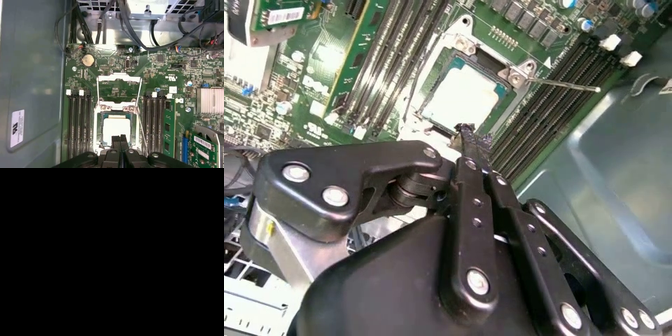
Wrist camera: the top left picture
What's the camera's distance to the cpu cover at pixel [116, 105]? approx. 22.8 centimeters
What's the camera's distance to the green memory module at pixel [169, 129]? approx. 21.0 centimeters
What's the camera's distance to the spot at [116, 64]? approx. 23.7 centimeters
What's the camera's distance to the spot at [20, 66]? approx. 12.4 centimeters
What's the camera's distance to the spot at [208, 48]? approx. 22.9 centimeters
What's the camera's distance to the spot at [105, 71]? approx. 23.6 centimeters
